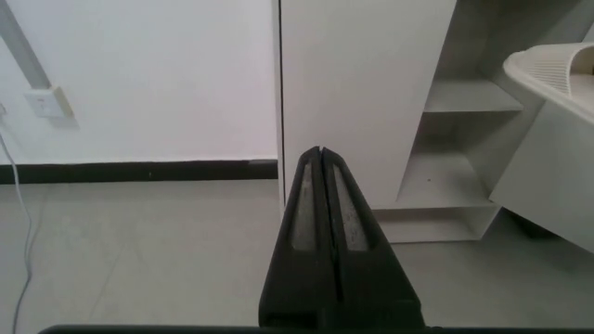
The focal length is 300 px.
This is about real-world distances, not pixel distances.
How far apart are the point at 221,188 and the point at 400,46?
537 millimetres

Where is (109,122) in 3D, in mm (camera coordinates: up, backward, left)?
(109, -677, 419)

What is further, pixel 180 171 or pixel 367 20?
pixel 180 171

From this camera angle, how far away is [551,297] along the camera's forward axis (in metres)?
0.607

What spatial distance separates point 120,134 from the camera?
2.282 feet

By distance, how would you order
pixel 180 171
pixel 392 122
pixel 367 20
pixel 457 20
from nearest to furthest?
pixel 367 20
pixel 392 122
pixel 457 20
pixel 180 171

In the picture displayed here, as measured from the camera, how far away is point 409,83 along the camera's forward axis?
42.2cm

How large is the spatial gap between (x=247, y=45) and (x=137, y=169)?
410mm

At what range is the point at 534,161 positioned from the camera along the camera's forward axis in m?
0.494

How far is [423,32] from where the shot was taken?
1.246 ft

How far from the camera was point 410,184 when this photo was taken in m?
0.625

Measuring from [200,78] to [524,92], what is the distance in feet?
1.977

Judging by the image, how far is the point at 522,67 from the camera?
31.6 cm

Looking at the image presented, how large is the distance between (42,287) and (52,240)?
0.109 m

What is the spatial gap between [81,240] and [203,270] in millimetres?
290

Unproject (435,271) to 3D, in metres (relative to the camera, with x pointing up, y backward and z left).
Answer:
(-0.214, -0.641, -0.299)

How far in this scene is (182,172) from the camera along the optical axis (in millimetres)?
756

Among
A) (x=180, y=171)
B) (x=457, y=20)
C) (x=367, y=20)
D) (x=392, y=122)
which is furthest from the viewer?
(x=180, y=171)

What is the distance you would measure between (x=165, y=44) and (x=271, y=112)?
249 millimetres

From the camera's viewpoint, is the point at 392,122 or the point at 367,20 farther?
the point at 392,122

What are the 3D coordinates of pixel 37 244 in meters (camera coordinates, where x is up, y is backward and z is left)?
(-0.159, -0.648, 0.559)

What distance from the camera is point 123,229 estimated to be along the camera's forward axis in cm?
67.9
